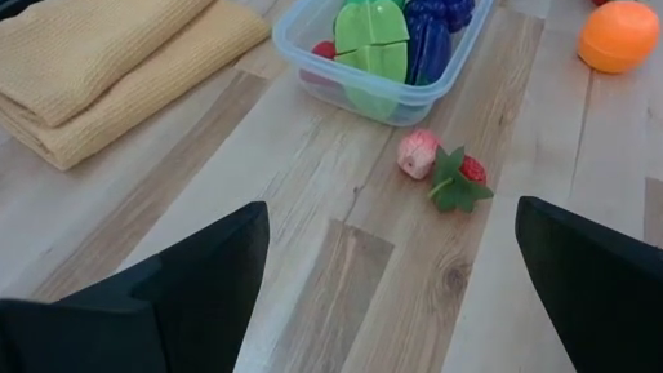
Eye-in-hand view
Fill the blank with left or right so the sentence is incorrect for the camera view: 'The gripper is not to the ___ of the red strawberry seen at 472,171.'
Left
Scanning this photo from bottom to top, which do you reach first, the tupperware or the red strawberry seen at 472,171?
The red strawberry
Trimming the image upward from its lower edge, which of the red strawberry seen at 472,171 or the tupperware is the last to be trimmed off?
The tupperware
